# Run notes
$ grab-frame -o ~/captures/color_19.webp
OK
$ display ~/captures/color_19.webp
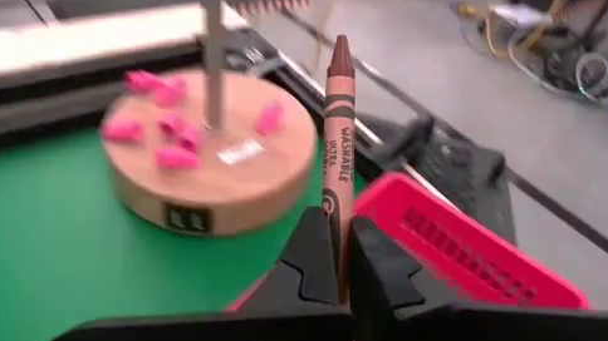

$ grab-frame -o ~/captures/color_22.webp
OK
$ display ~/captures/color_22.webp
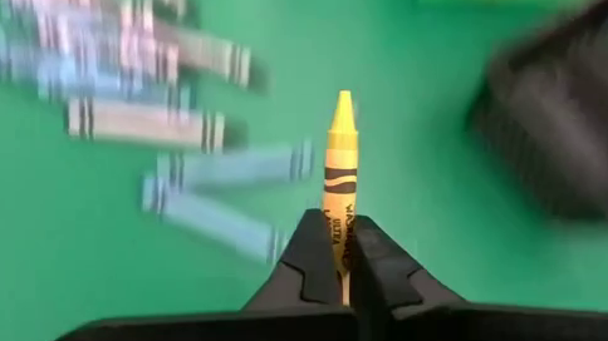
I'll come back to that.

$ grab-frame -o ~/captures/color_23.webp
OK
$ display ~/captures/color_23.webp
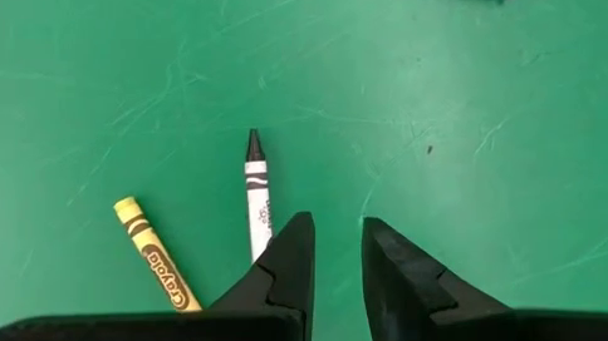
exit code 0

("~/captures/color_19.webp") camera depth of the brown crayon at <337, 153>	108 millimetres
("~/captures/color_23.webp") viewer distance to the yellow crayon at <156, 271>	161 millimetres
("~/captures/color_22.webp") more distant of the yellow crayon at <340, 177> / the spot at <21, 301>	the spot at <21, 301>
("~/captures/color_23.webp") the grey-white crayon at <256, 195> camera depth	161 millimetres
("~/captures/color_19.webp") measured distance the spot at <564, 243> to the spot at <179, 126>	1552 millimetres
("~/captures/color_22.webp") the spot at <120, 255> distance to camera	187 millimetres
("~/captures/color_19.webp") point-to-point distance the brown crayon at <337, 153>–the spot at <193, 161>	153 millimetres
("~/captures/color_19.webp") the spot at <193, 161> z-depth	242 millimetres
